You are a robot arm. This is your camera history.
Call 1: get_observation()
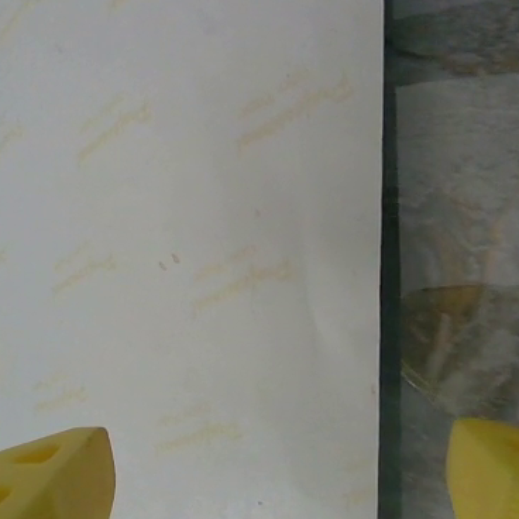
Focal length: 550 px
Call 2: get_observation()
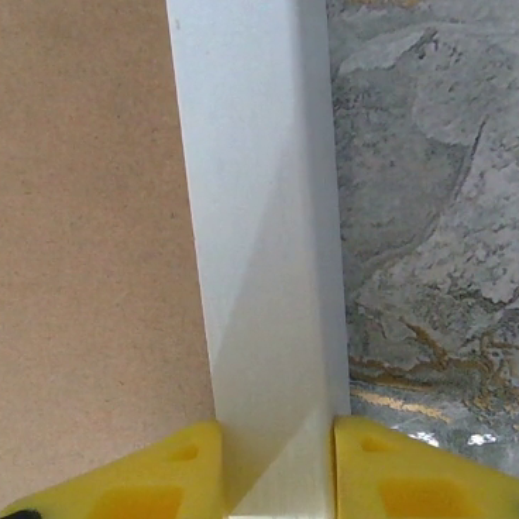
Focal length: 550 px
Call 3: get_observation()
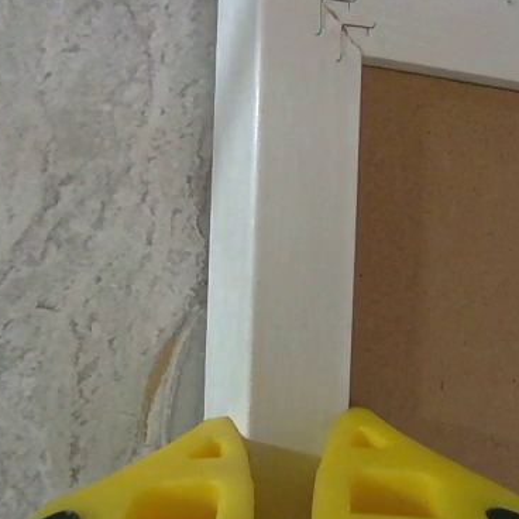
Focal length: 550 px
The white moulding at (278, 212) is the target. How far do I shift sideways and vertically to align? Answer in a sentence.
The planar move that aligns the end effector with the white moulding at (278, 212) is 0.0 cm to the left and 3.9 cm up.

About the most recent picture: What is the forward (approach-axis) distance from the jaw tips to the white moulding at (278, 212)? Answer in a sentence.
Ignoring sideways offset, the white moulding at (278, 212) is ahead of the fingertips along the gripper's pointing direction by 1.1 cm.

